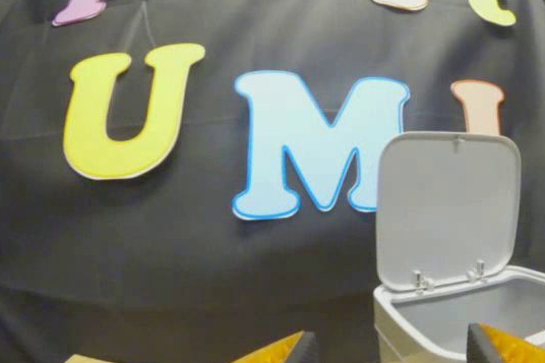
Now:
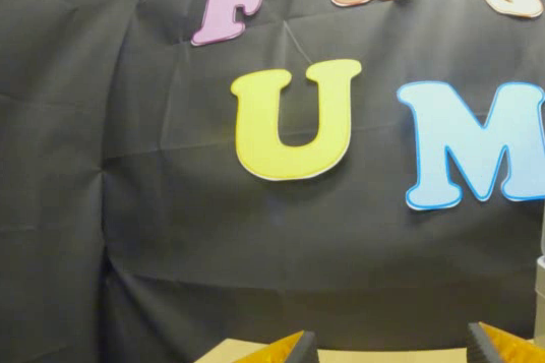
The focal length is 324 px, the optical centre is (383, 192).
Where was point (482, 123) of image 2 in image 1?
[330, 121]
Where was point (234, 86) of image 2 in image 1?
[74, 71]
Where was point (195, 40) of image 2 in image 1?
[57, 19]
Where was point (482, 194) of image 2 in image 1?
[324, 203]
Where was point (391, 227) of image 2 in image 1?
[218, 238]
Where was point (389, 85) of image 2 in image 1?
[231, 74]
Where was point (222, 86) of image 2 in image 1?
[64, 70]
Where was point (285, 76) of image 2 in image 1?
[124, 60]
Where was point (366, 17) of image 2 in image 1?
[227, 0]
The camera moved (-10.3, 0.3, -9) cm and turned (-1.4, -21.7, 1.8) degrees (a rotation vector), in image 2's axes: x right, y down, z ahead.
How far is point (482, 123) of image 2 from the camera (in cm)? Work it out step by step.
Match in image 1: (330, 121)
Lens distortion: too large to triangulate
Estimated depth ≈ 72.6 cm
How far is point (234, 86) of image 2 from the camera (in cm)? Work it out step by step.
Match in image 1: (74, 71)
Lens distortion: too large to triangulate
Estimated depth ≈ 73.5 cm
